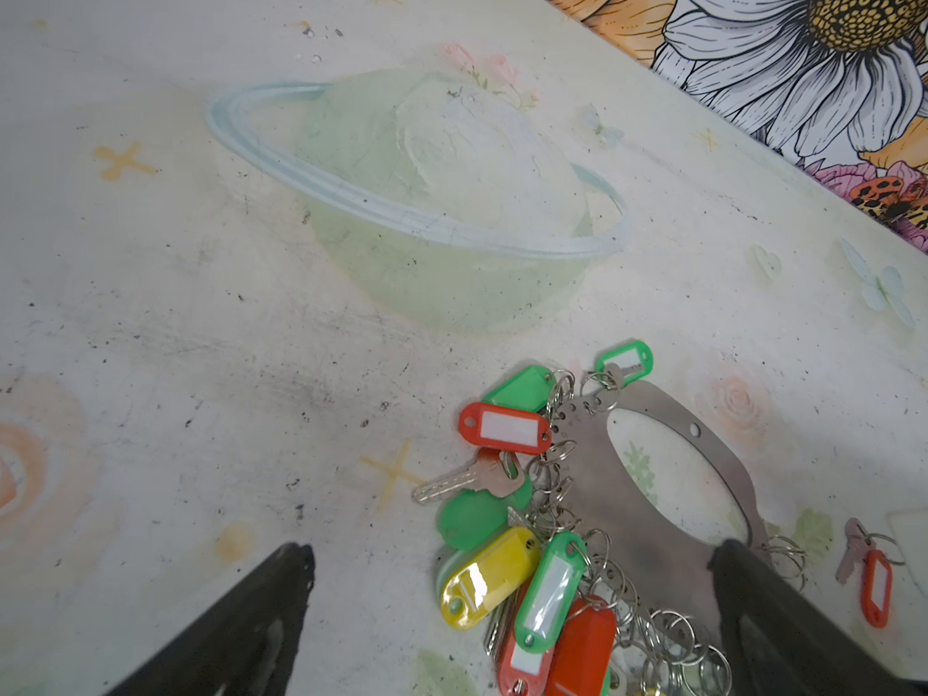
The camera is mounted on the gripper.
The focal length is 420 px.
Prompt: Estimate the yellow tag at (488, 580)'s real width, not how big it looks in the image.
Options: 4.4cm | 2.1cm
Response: 2.1cm

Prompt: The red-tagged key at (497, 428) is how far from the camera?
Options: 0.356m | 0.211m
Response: 0.211m

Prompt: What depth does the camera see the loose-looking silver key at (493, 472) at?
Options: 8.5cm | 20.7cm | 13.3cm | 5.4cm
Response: 20.7cm

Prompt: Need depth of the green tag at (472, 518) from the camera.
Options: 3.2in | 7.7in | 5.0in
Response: 7.7in

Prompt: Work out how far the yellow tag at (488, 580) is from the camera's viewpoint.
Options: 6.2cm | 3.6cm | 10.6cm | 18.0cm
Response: 18.0cm

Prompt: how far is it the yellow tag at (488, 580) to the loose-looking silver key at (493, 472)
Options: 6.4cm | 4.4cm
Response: 4.4cm

